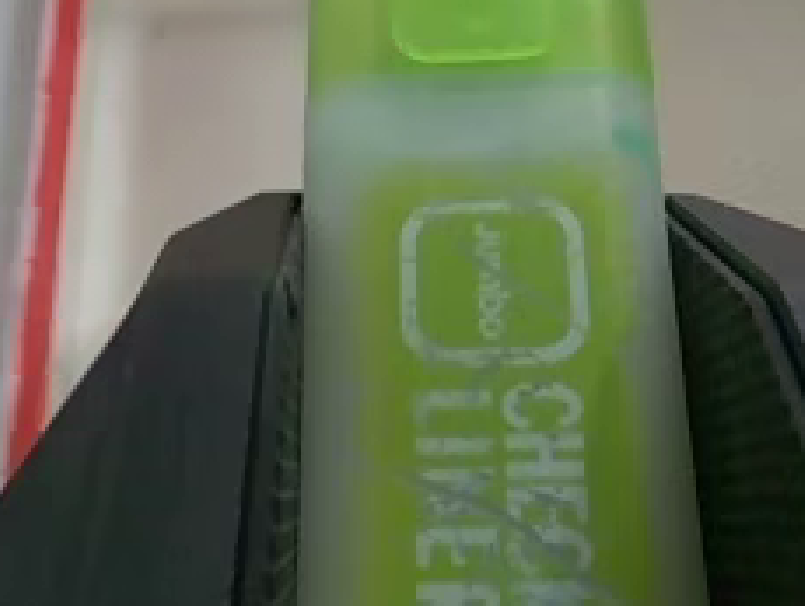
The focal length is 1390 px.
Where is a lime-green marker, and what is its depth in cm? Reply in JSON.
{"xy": [495, 366], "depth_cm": 8.2}
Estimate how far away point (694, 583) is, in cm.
7.9
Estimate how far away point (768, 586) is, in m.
0.071
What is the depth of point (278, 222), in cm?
9.3
